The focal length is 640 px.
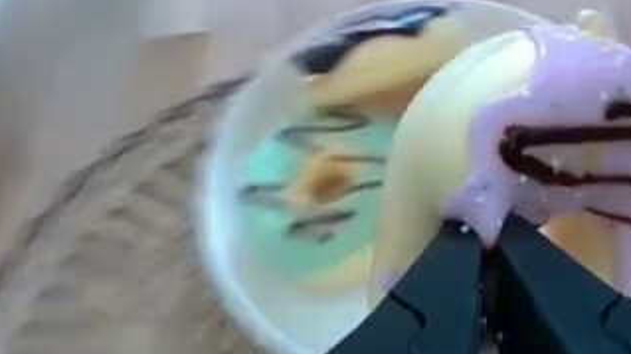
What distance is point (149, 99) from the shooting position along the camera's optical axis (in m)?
0.378

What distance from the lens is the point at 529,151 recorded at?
3.99 inches

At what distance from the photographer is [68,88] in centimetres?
39.8

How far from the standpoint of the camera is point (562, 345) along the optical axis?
0.064m

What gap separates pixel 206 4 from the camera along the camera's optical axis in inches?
16.02

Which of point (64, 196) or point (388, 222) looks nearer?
point (388, 222)

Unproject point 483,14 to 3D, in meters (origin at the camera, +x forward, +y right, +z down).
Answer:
(0.295, 0.081, -0.078)

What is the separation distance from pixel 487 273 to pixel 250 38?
1.036 ft

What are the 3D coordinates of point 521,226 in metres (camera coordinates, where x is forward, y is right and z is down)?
(0.097, 0.032, 0.008)

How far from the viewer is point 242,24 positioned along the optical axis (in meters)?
0.392

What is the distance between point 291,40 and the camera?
0.376 meters

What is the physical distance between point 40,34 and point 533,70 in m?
0.389

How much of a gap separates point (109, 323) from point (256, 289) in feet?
0.255

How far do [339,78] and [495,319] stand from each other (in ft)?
0.622

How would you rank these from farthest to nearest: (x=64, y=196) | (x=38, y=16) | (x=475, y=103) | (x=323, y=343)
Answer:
(x=38, y=16) > (x=64, y=196) > (x=323, y=343) > (x=475, y=103)

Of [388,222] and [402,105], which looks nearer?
[388,222]

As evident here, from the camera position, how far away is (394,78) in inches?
10.42

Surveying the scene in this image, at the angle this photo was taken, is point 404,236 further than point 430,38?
No

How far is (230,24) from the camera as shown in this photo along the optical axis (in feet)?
1.294

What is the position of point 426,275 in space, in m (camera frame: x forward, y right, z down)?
(0.080, 0.014, 0.012)

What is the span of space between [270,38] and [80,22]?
5.06 inches

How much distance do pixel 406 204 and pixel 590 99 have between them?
0.037 metres

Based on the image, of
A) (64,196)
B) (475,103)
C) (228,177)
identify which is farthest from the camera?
(64,196)
